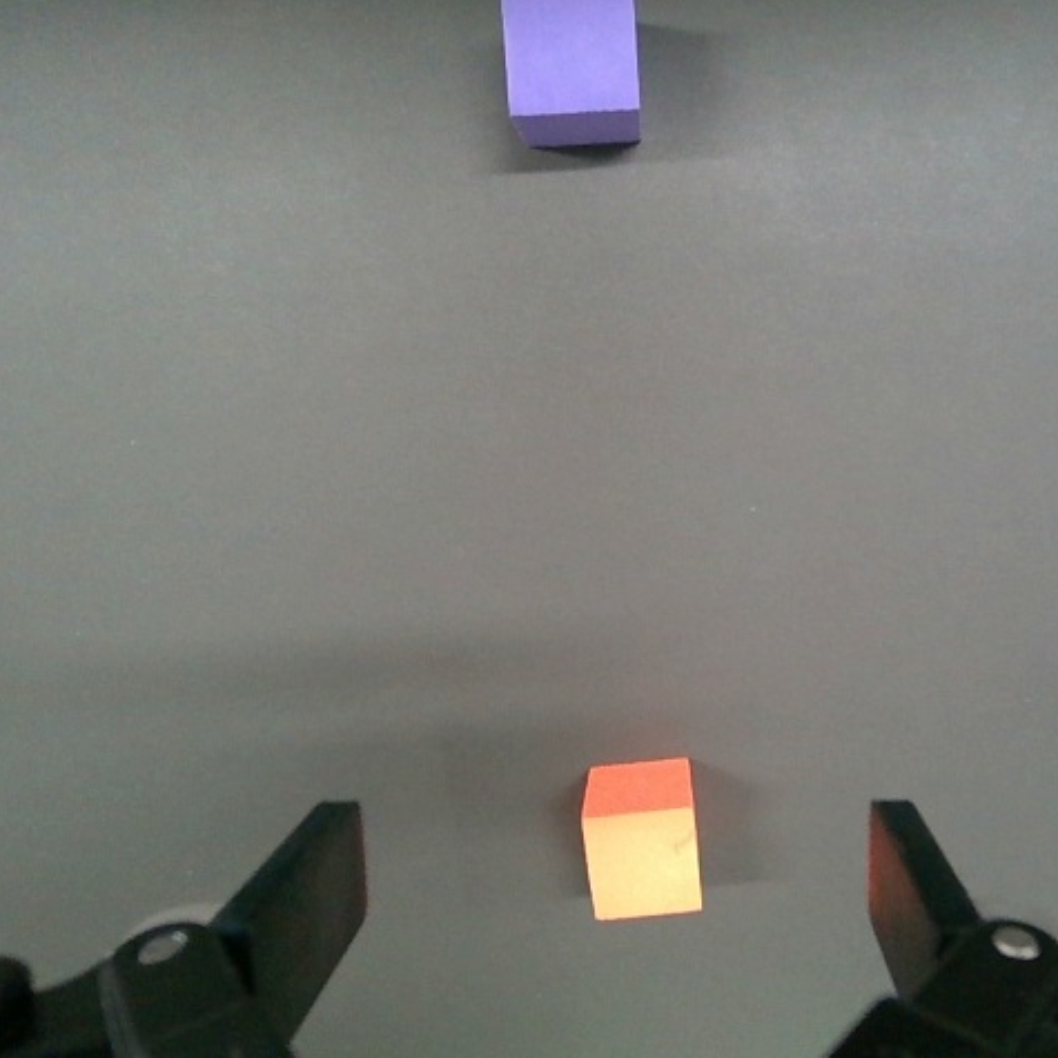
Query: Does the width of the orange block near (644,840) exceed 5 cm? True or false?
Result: True.
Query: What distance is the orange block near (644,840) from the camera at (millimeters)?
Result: 469
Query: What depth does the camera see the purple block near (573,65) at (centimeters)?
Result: 39.8
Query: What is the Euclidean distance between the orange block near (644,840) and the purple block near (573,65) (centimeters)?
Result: 39.4
